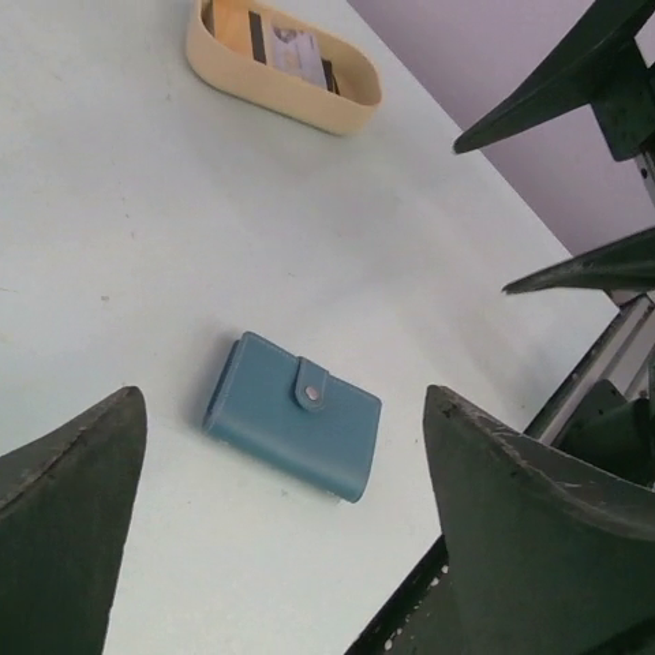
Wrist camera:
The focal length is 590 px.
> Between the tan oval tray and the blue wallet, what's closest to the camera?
The blue wallet
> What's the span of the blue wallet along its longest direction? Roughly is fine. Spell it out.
Eleven centimetres
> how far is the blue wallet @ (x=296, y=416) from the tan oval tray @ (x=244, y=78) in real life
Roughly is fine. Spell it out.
Thirty-one centimetres
